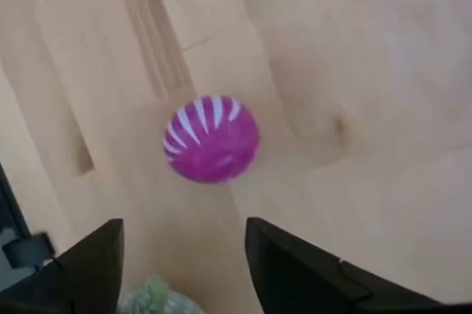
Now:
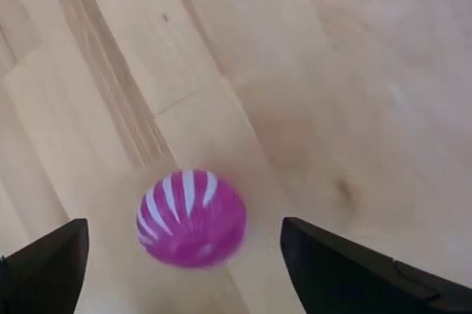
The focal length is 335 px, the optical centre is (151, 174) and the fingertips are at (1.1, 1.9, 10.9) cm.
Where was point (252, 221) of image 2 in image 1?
[258, 150]
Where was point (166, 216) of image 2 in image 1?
[196, 129]
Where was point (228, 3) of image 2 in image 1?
out of view
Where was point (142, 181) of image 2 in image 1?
[163, 110]
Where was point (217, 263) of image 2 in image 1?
[229, 179]
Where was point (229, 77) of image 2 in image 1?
[255, 21]
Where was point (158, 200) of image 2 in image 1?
[190, 115]
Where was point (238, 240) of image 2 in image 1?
[249, 160]
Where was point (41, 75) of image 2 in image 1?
[74, 1]
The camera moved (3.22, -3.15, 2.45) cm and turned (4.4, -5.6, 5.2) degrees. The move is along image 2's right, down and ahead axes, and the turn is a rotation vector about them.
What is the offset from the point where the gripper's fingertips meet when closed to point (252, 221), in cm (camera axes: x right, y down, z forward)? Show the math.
In image 1: (258, 150)
Lens distortion: small
Corrected for the turn = (258, 150) rotated by (-4.4, 5.6, -5.2) degrees = (293, 164)
Parallax in y = 164 - 221 = -57 px
Pixels from centre = 164 - 174 = -10 px
Depth = (focal length * move down - pixels from centre * move ahead) / parallax = (335 * (-3.15) - (-10) * 2.45) / (-57) = (-1055.25 - (-24.5)) / (-57) = -1030.75 / (-57) = 18.1 cm
Right of the camera = (x - centre x) * depth / focal length = (252 - 151) * 18.1 / 335 = 5.5 cm
Down from the camera = (y - centre y) * depth / focal length = (221 - 174) * 18.1 / 335 = 2.5 cm
Offset = (right, down, depth) - fingertips = (5.5, 2.5, 18.1) - (1.1, 1.9, 10.9) = (4.4, 0.6, 7.2) cm
If I closed now, would that point be between the fingertips? no
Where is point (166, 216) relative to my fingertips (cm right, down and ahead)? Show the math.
In image 1: (196, 129)
Lens distortion: small
Corrected for the turn = (196, 129) rotated by (-4.4, 5.6, -5.2) degrees = (226, 149)
Parallax in y = 149 - 216 = -67 px
Pixels from centre = 149 - 174 = -25 px
Depth = (focal length * move down - pixels from centre * move ahead) / parallax = (335 * (-3.15) - (-25) * 2.45) / (-67) = (-1055.25 - (-61.25)) / (-67) = -994 / (-67) = 14.8 cm
Right of the camera = (x - centre x) * depth / focal length = (166 - 151) * 14.8 / 335 = 0.7 cm
Down from the camera = (y - centre y) * depth / focal length = (216 - 174) * 14.8 / 335 = 1.9 cm
Offset = (right, down, depth) - fingertips = (0.7, 1.9, 14.8) - (1.1, 1.9, 10.9) = (-0.4, 0.0, 3.9) cm
If I closed now, would that point be between the fingertips? no
